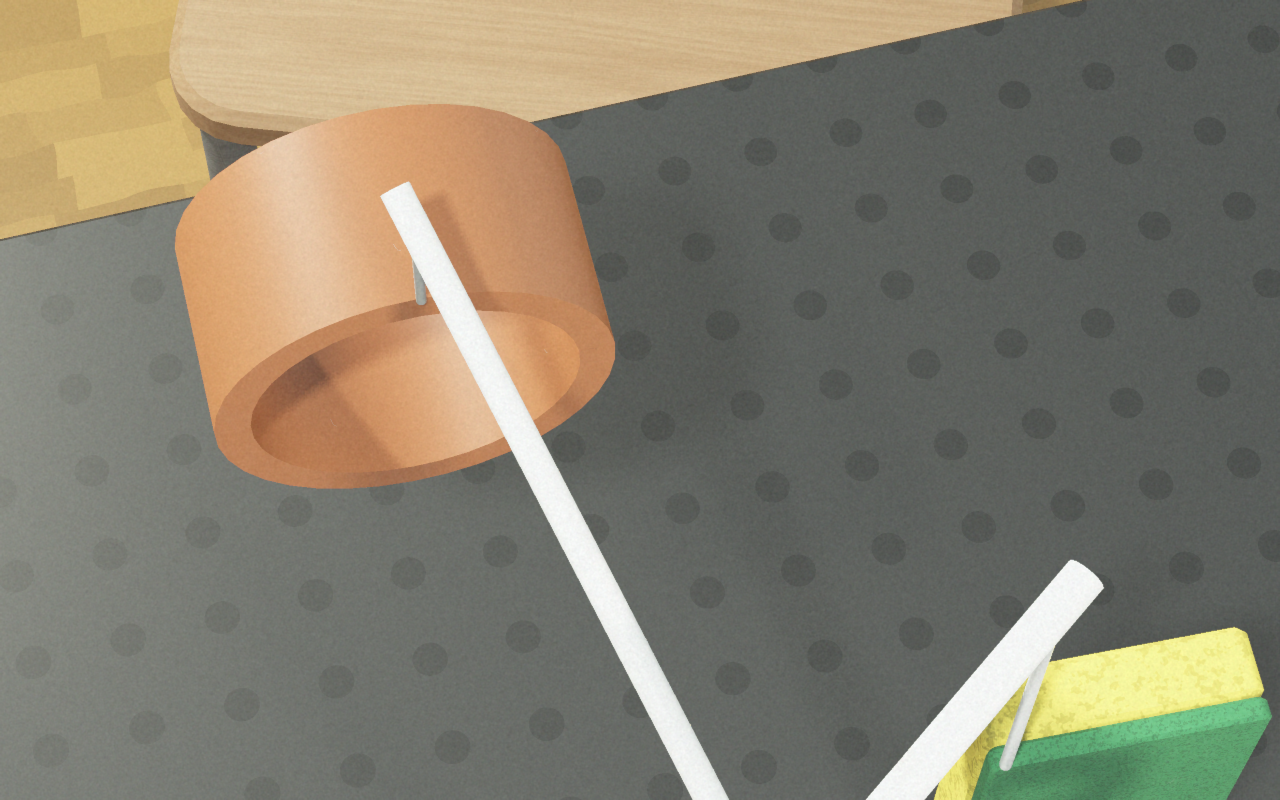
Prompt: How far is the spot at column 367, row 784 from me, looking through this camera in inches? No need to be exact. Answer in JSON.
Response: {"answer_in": 42}

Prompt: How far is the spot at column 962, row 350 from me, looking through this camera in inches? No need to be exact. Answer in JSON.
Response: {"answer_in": 44}

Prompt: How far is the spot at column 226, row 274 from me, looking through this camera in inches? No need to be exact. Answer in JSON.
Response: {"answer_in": 29}

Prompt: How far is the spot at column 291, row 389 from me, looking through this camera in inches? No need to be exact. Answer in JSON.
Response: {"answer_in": 31}

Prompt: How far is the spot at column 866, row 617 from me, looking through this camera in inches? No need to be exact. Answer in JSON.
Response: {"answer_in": 43}

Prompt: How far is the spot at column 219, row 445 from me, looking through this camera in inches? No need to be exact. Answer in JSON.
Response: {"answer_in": 29}

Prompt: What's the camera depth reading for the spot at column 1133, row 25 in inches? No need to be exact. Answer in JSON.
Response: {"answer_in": 47}

